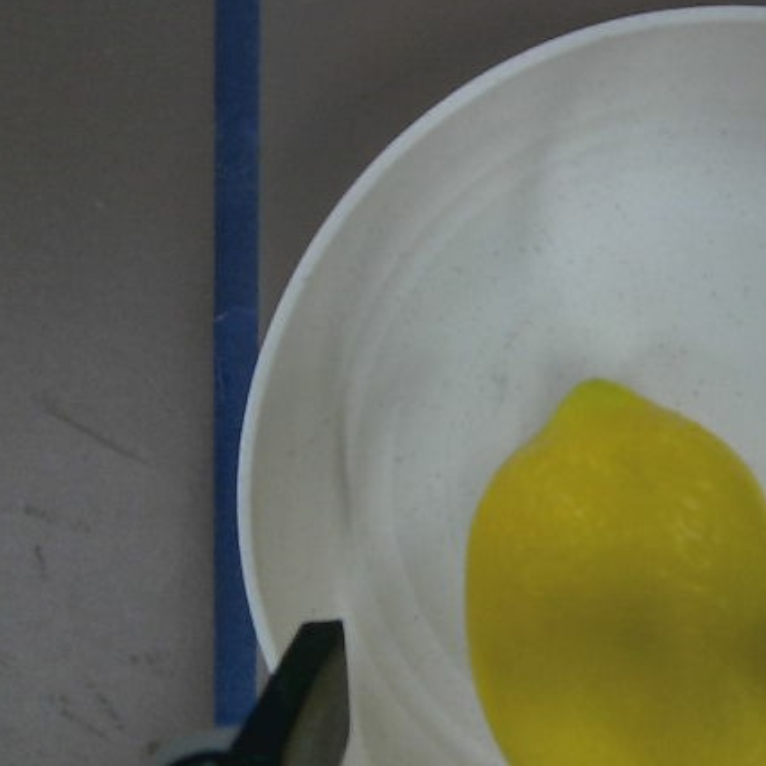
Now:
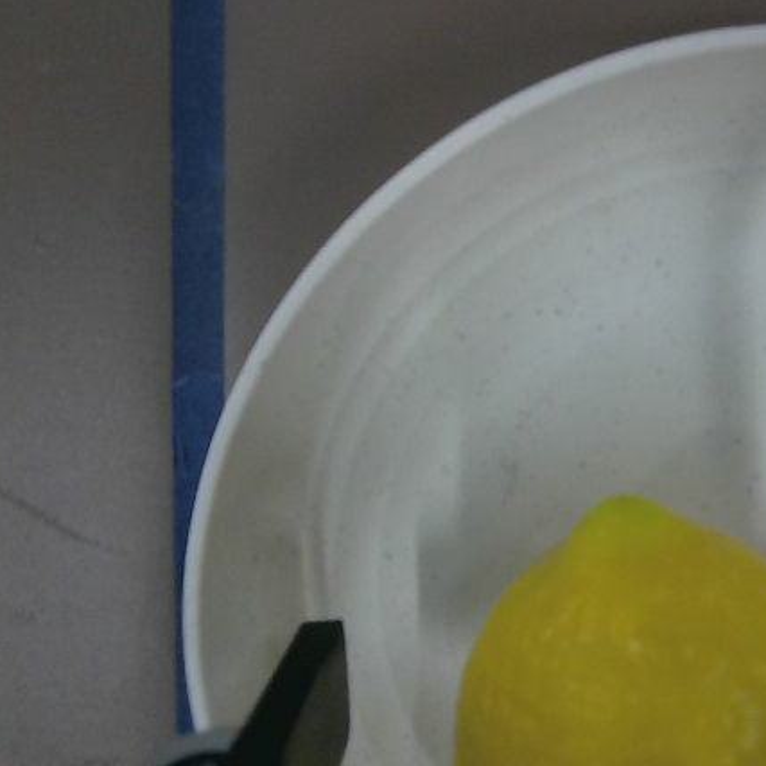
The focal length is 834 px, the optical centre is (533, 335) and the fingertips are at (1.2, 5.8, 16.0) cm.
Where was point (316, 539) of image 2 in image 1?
[340, 443]
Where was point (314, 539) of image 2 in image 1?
[338, 442]
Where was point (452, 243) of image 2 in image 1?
[451, 190]
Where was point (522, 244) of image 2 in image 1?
[507, 192]
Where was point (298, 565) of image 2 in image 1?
[326, 465]
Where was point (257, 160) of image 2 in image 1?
[286, 128]
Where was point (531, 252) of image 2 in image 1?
[514, 198]
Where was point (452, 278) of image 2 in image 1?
[451, 221]
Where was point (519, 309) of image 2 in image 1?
[505, 247]
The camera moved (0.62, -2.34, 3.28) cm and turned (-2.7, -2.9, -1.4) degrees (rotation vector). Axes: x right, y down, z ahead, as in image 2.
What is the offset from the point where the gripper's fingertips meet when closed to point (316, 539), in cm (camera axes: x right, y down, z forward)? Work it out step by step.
Same point in image 1: (340, 443)
Lens distortion: small
Without the rotation = (340, 443) rotated by (2.7, 2.9, 1.4) degrees = (383, 398)
Parallax in y = 398 - 539 = -141 px
Pixels from centre = 398 - 335 = 63 px
Depth = (focal length · move down - pixels from centre · move ahead) / parallax = (834 · (-2.34) - 63 · 3.28) / (-141) = (-1951.56 - 206.64) / (-141) = -2158.2 / (-141) = 15.3 cm
Right of the camera = (x - centre x) · depth / focal length = (316 - 533) · 15.3 / 834 = -4.0 cm
Down from the camera = (y - centre y) · depth / focal length = (539 - 335) · 15.3 / 834 = 3.7 cm
Offset = (right, down, depth) - fingertips = (-4.0, 3.7, 15.3) - (1.2, 5.8, 16.0) = (-5.2, -2.1, -0.7) cm
Between the fingers? no
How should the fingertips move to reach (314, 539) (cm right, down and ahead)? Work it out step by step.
Same point in image 1: (338, 442)
Lens distortion: small
Without the rotation = (338, 442) rotated by (2.7, 2.9, 1.4) degrees = (381, 397)
Parallax in y = 397 - 539 = -142 px
Pixels from centre = 397 - 335 = 62 px
Depth = (focal length · move down - pixels from centre · move ahead) / parallax = (834 · (-2.34) - 62 · 3.28) / (-142) = (-1951.56 - 203.36) / (-142) = -2154.92 / (-142) = 15.2 cm
Right of the camera = (x - centre x) · depth / focal length = (314 - 533) · 15.2 / 834 = -4.0 cm
Down from the camera = (y - centre y) · depth / focal length = (539 - 335) · 15.2 / 834 = 3.7 cm
Offset = (right, down, depth) - fingertips = (-4.0, 3.7, 15.2) - (1.2, 5.8, 16.0) = (-5.2, -2.1, -0.8) cm
Between the fingers? no
